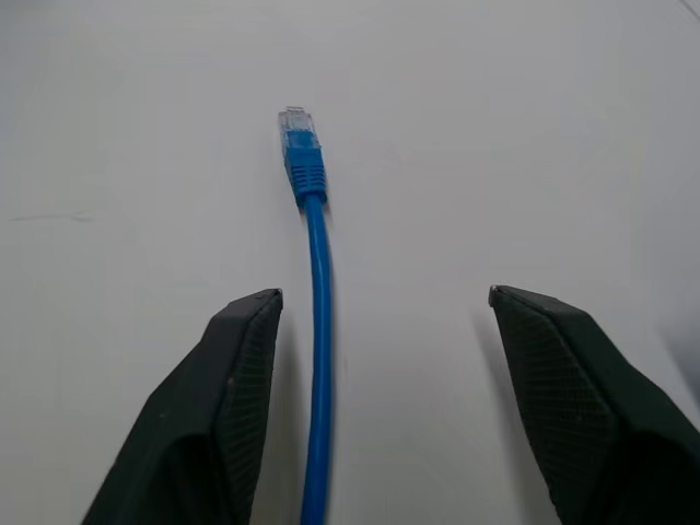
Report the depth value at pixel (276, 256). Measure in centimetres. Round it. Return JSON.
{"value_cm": 13}
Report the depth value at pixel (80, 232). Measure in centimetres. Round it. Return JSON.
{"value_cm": 13}
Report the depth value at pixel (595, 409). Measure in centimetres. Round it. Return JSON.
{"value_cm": 6}
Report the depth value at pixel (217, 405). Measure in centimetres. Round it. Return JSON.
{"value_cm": 6}
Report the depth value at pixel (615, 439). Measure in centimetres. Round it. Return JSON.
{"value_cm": 6}
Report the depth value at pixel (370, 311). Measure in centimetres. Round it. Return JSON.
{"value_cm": 13}
